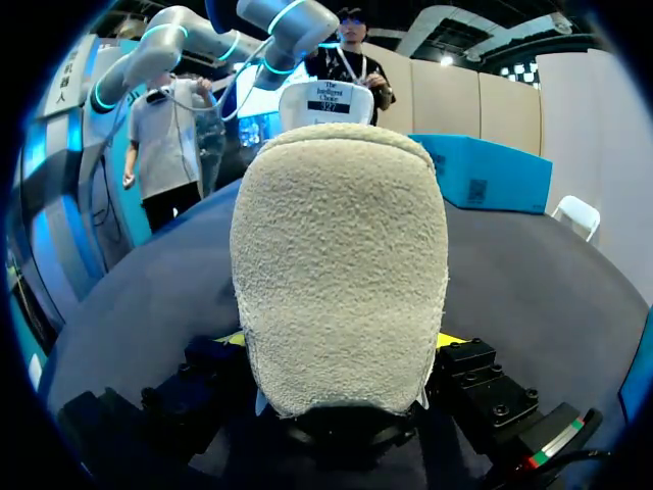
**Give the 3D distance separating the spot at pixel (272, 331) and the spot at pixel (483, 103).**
2749 millimetres

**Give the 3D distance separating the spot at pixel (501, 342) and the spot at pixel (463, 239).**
171 millimetres

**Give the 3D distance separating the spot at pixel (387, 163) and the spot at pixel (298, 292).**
43 millimetres

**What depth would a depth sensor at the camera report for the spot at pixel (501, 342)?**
116 millimetres

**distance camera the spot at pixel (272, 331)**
60 millimetres

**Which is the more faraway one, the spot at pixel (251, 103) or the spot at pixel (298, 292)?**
the spot at pixel (251, 103)

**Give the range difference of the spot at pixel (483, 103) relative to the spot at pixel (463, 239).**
1311 millimetres

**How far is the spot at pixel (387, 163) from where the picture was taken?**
55 millimetres

